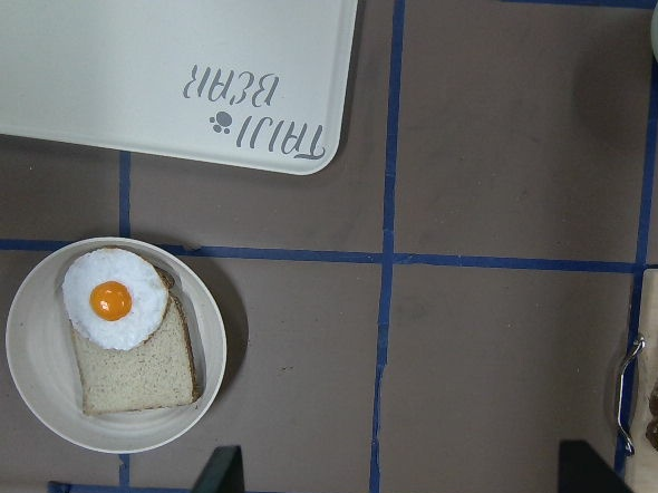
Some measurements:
1. Find which of the fried egg and the plate near (38, 339) is closer to the robot's fingertips.
the fried egg
